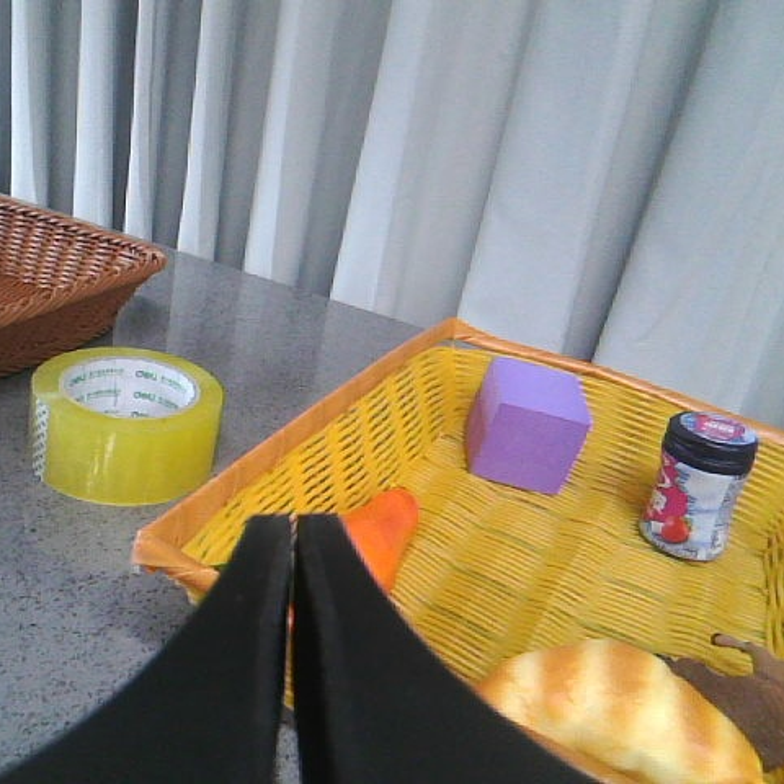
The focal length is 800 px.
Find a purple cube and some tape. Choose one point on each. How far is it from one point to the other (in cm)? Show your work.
Purple cube: at (530, 420), depth ≈ 49.4 cm
Tape: at (97, 420), depth ≈ 43.2 cm
Gap in the image plane ≈ 25.1 cm
Depth gap = 49.4 − 43.2 = 6.2 cm
Total distance = √(gap in the image plane² + depth gap²) = √(25.1² + 6.2²) = 25.9 cm
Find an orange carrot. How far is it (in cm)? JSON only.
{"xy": [381, 526], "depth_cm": 39.8}
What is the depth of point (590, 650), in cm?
31.7
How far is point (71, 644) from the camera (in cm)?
35.1
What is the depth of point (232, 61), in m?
0.808
